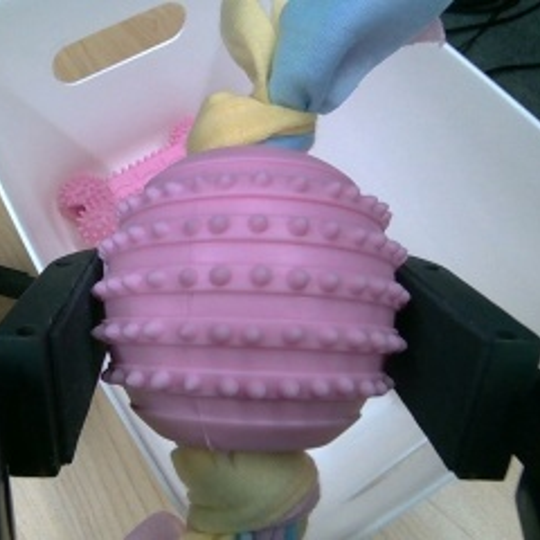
From the camera, how far is the pink ball toy at pixel (253, 298), in cm? Roughly is fine. -> around 7 centimeters
Give me the width of the pink ball toy at pixel (253, 298), please. Use cm. Roughly is fine. -> around 5 centimeters
